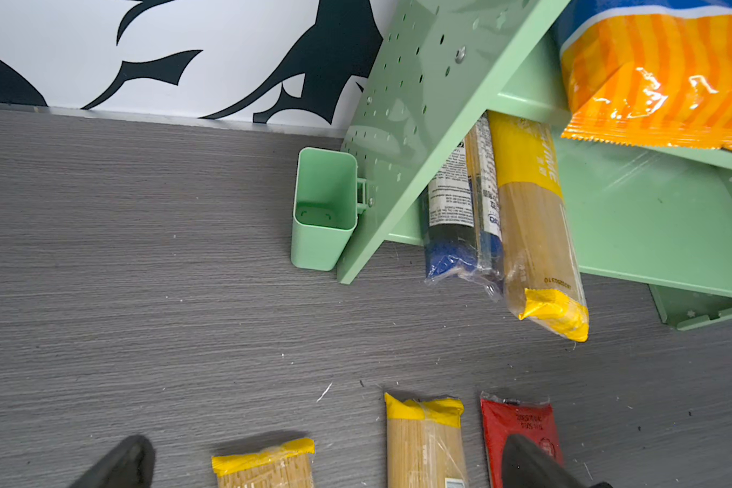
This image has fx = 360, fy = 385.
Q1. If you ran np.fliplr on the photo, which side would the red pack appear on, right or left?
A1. Left

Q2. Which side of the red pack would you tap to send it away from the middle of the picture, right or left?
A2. Left

